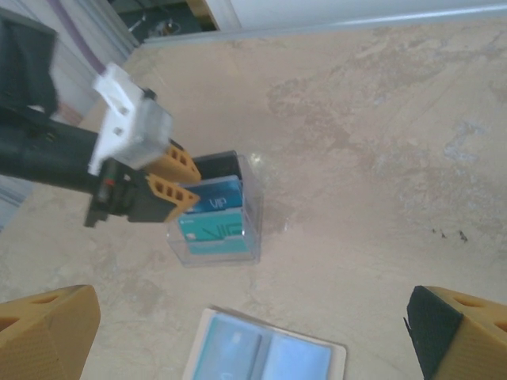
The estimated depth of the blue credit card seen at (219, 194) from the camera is 375 millimetres.
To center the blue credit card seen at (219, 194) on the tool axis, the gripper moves 43 millimetres left and 103 millimetres down.
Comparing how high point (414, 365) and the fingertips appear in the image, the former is lower.
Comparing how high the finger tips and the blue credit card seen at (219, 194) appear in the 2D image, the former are lower.
